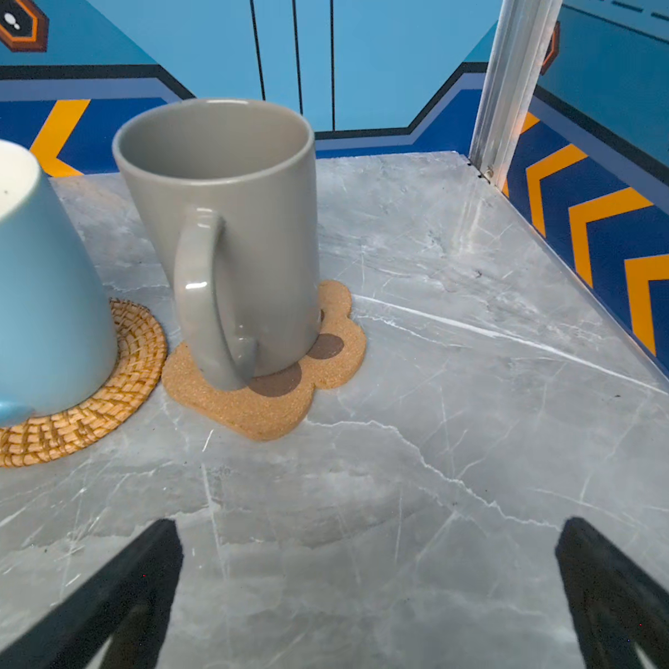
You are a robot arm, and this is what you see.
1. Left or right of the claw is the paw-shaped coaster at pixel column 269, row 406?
Looks like left.
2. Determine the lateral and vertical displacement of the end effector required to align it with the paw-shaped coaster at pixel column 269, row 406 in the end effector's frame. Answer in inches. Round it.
It's 2 in to the left and 2 in down.
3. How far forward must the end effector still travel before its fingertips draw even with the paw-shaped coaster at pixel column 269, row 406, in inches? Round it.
Close to 4 in.
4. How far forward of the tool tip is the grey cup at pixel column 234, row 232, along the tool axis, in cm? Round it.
The grey cup at pixel column 234, row 232 is 9 cm ahead.
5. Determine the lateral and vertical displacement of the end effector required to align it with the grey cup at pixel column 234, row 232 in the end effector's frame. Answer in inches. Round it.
The alignment correction needed for the grey cup at pixel column 234, row 232 in the gripper frame is 2 in to the left and 2 in up.
